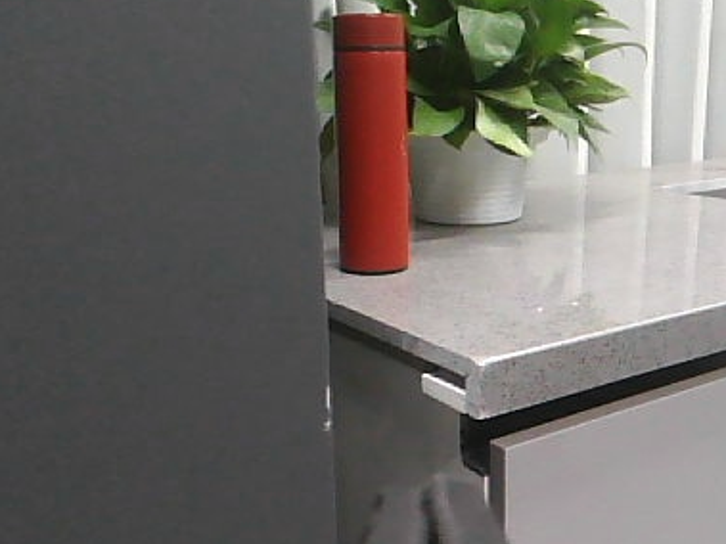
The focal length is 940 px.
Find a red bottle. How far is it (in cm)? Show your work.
Position in the image: (370, 41)
Endpoints: (369, 13), (376, 272)
Span in the image = √((376 − 369)² + (272 − 13)²) = 259 px
True span ≈ 24.5 cm
Distance from the camera = focal length × true span / span in the image = 940 × 24.5 / 259 = 88.9 cm
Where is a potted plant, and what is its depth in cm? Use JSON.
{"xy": [506, 41], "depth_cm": 103.4}
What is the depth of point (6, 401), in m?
0.431
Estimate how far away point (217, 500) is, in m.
0.496
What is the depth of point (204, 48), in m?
0.458
